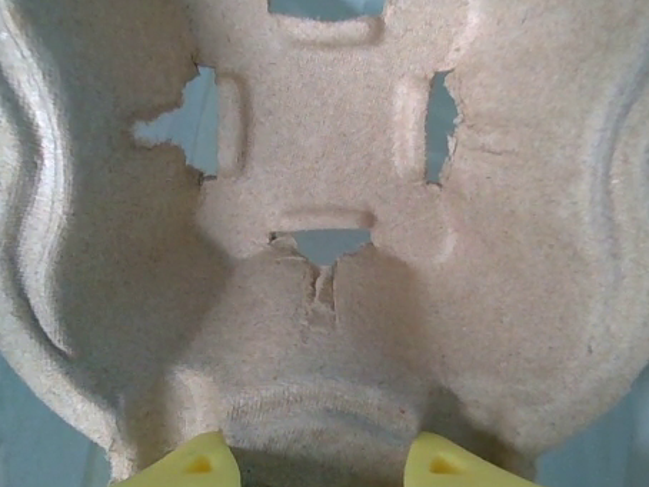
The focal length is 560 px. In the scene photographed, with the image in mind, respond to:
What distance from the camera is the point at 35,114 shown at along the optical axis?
75 mm

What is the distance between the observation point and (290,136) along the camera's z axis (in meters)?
0.107

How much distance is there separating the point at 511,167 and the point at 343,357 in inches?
1.63

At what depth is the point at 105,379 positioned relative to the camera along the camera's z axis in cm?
8.5

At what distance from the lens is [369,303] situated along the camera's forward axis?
10.2cm

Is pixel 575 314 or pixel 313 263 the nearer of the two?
pixel 575 314

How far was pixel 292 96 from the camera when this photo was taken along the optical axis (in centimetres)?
10.5

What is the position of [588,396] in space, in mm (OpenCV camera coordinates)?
(39, 23, 82)

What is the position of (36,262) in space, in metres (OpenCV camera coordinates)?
(-0.041, 0.003, 0.079)

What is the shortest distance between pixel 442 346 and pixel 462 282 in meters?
0.013

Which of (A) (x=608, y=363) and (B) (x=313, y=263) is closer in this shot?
(A) (x=608, y=363)

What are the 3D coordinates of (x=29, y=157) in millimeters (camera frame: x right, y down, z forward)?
(-40, -12, 75)

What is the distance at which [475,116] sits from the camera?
0.098 meters

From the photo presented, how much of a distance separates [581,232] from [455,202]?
2.7 cm

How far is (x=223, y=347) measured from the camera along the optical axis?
94mm

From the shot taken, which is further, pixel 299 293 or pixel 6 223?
pixel 299 293

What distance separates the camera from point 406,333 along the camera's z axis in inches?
3.89

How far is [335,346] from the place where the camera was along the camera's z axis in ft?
0.303

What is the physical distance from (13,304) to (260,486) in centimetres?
4.3

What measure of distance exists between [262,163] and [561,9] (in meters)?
0.056

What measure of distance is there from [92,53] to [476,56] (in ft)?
0.199
